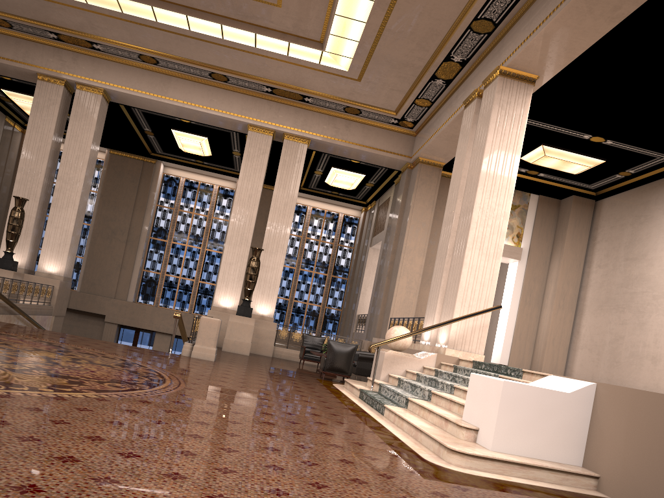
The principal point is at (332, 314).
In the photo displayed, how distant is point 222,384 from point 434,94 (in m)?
9.97

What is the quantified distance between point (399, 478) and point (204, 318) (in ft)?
24.4

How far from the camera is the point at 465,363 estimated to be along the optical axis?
32.8 feet

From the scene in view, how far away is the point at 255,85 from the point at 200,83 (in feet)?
5.24

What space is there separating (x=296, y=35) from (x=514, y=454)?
1107 centimetres

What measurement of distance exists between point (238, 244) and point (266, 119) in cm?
361

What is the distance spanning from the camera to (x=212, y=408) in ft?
18.1

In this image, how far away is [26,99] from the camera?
59.1 feet

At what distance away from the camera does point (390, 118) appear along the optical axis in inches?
634

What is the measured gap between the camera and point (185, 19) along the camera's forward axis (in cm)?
1294

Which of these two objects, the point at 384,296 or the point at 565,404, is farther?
the point at 384,296

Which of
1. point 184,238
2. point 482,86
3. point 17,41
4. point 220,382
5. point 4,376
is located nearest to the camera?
point 4,376

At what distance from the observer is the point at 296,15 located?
12120 mm

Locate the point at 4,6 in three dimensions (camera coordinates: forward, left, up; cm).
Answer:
(1408, 806, 758)

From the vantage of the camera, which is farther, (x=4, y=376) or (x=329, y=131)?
(x=329, y=131)

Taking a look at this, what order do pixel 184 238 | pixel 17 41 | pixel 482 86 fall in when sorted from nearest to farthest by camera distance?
pixel 482 86
pixel 17 41
pixel 184 238

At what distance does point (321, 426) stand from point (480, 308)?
5598 millimetres

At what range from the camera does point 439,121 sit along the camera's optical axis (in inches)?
566

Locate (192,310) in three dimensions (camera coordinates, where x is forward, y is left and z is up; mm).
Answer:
(23167, 5640, 175)

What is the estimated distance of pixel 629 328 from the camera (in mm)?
14370

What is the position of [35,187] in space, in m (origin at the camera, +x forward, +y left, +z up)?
(15.47, 8.03, 3.44)

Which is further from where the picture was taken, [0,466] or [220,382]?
[220,382]

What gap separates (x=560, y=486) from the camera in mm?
4998
